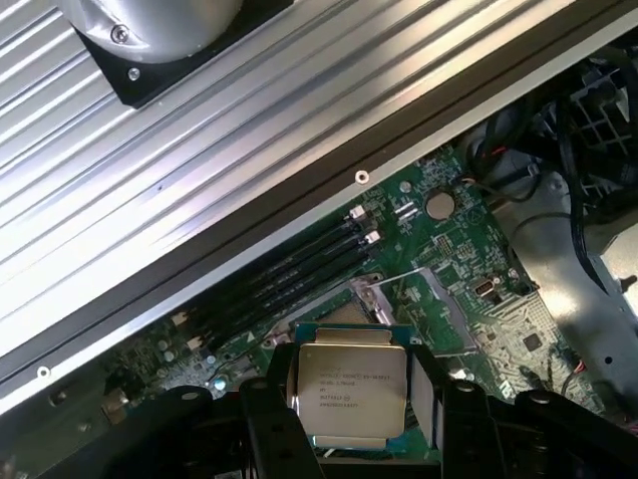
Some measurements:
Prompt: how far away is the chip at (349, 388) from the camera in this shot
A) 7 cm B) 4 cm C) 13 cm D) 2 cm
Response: C

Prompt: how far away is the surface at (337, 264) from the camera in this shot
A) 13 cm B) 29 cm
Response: B

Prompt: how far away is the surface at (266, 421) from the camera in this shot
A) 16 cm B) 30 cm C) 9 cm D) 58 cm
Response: C

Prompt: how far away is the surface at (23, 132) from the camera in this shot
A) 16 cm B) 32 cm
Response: B

